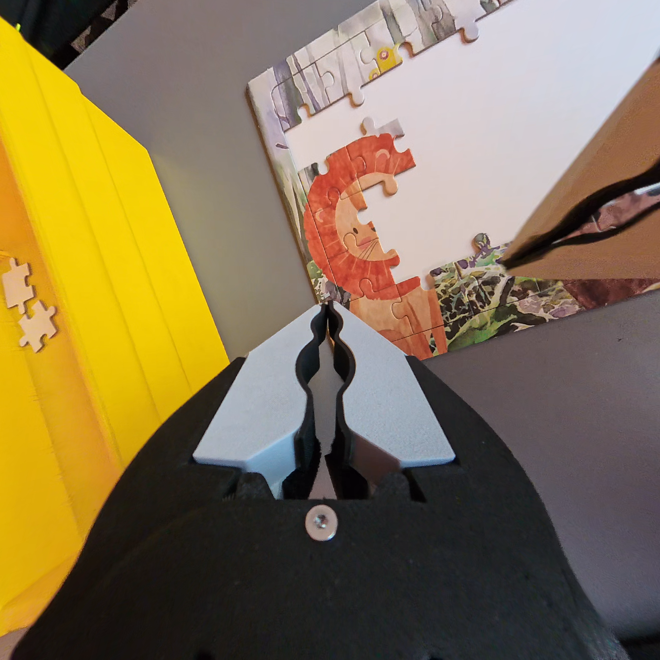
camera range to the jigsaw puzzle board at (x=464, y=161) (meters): 0.16
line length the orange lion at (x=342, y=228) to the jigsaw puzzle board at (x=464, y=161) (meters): 0.08
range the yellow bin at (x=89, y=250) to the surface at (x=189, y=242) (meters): 0.09
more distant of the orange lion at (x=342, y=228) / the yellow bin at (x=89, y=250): orange lion
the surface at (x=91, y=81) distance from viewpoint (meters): 0.23
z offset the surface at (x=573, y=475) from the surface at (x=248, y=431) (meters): 0.08
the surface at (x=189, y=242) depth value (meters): 0.20
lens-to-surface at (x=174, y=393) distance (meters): 0.13
